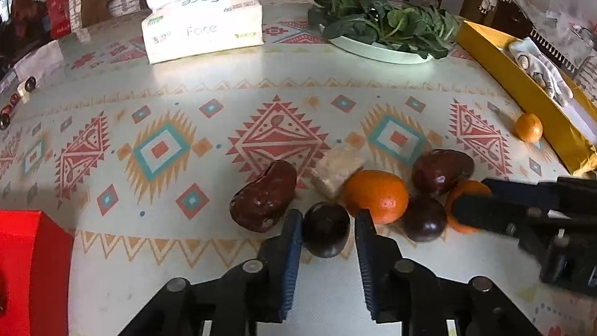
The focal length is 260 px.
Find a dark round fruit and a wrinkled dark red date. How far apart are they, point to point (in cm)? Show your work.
Dark round fruit: at (327, 220), depth ≈ 11.8 cm
Wrinkled dark red date: at (257, 207), depth ≈ 11.9 cm
Gap in the image plane ≈ 3.4 cm
Depth gap = 11.9 - 11.8 = 0.1 cm
Distance = sqrt(gap in the image plane^2 + depth gap^2) = sqrt(3.4^2 + 0.1^2) = 3.4 cm
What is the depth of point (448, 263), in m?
0.13
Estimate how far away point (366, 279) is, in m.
0.08
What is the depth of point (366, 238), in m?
0.10
